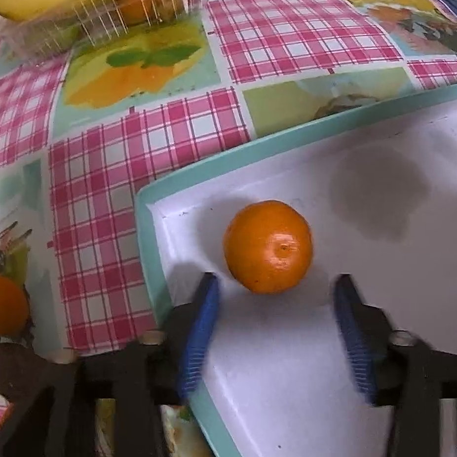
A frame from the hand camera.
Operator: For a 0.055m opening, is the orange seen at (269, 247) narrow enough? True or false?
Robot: true
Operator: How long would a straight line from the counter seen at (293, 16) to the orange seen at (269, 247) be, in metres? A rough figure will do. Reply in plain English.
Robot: Taking depth into account, the counter seen at (293, 16) and the orange seen at (269, 247) are 0.19m apart.
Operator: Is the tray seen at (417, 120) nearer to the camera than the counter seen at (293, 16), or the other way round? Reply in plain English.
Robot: Measured from the camera, the closer of the counter seen at (293, 16) and the tray seen at (417, 120) is the tray.
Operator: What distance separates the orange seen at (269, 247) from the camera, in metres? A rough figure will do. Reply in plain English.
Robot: In camera coordinates, the orange seen at (269, 247) has a depth of 0.11m.
